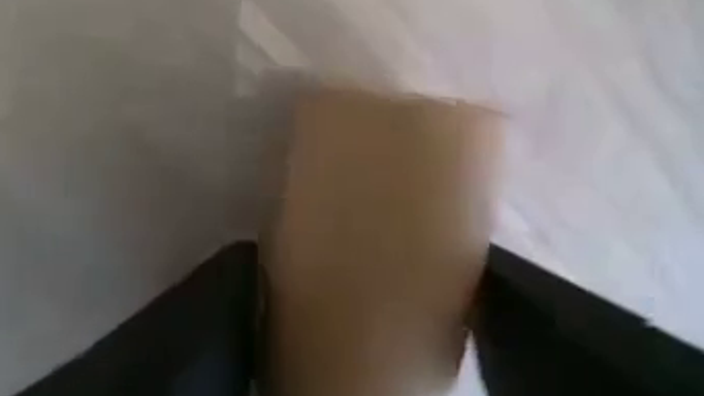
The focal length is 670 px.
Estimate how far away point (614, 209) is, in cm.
12.1
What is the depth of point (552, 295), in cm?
8.3
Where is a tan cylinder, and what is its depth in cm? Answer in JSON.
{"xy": [376, 248], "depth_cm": 8.7}
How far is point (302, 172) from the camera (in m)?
0.093
